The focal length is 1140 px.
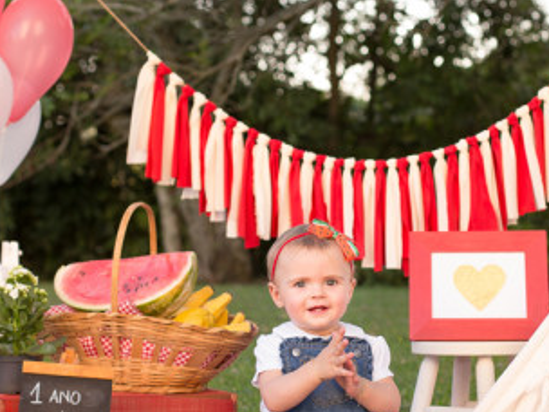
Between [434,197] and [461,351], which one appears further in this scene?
[434,197]

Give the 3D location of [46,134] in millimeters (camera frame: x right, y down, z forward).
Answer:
(-3086, -965, 15611)

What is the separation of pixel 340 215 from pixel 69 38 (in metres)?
1.39

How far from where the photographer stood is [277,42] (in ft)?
41.2

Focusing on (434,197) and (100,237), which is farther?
(100,237)

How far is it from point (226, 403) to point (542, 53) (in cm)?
1105

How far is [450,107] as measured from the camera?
15339mm

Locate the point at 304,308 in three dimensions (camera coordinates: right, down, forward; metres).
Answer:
(0.09, 0.32, 3.60)

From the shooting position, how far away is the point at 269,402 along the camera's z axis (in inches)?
138

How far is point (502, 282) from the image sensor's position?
4261 mm

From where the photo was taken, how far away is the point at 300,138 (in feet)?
50.7

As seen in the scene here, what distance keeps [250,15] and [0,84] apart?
28.4ft

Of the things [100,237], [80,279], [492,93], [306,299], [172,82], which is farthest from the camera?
[100,237]

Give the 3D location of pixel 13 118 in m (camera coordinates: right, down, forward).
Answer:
(-1.11, -0.37, 4.92)

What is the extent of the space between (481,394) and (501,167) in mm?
1108

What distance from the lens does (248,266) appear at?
15666 millimetres

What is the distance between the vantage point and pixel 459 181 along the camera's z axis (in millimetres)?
4931

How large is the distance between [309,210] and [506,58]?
1024 centimetres

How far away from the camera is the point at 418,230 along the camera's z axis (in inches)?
189

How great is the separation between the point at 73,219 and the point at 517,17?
798 centimetres

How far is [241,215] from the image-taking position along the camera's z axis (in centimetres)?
504

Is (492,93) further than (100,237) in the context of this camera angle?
No

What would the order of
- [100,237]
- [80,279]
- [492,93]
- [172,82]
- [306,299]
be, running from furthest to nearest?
[100,237]
[492,93]
[172,82]
[80,279]
[306,299]
